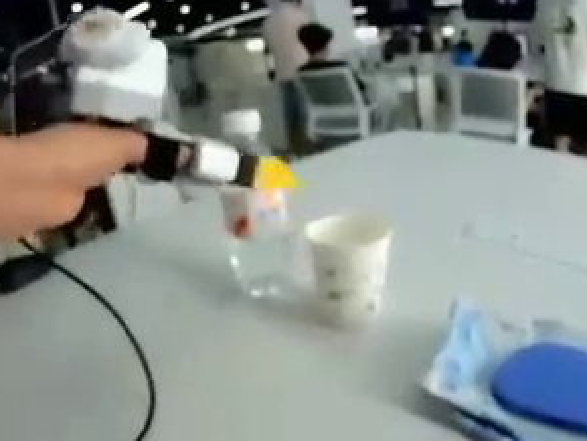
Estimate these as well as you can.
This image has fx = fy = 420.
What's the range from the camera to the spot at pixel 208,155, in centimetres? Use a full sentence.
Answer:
The depth of the spot at pixel 208,155 is 28.0 centimetres.
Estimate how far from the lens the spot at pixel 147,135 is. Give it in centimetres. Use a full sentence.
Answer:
Measured from the camera, the spot at pixel 147,135 is 26.0 centimetres away.
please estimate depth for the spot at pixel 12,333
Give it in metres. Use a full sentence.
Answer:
In this image, the depth of the spot at pixel 12,333 is roughly 0.371 metres.
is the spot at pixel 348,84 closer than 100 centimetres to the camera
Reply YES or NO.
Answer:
NO.
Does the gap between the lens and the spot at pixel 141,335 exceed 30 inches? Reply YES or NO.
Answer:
NO.
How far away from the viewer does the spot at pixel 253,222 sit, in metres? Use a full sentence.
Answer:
The distance between the lens and the spot at pixel 253,222 is 0.378 metres.
